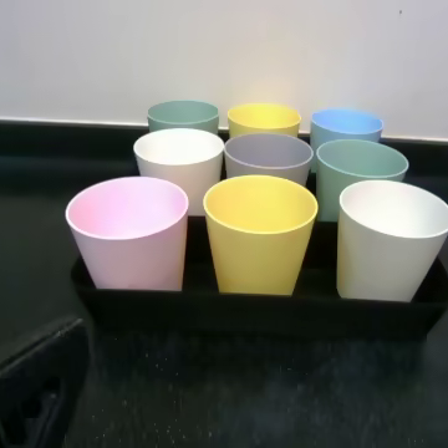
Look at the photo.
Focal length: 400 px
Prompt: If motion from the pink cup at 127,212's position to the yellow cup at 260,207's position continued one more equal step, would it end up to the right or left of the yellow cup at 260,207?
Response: right

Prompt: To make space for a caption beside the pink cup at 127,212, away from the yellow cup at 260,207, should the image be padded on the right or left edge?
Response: left

